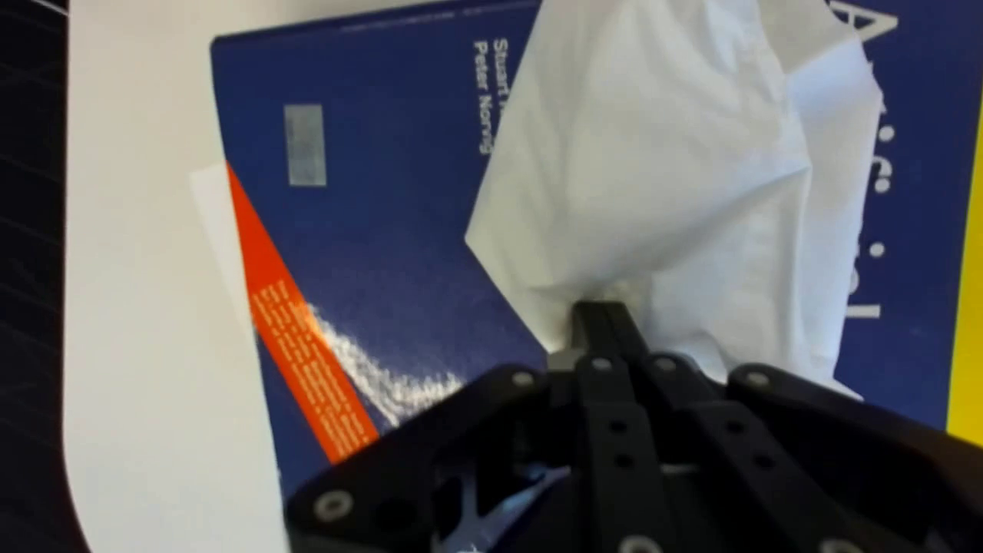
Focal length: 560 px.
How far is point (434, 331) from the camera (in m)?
0.190
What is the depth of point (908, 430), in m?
0.104
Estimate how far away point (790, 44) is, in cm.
13.9
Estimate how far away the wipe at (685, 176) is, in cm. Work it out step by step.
True size ~ 9.9 cm
Edges: (496, 143), (862, 207)
Size in pixels = sqrt((862 - 496)**2 + (207 - 143)**2) = 372 px
Distance from the camera = focal length * true size / size in pixels = 560 * 9.9 / 372 = 14.9 cm
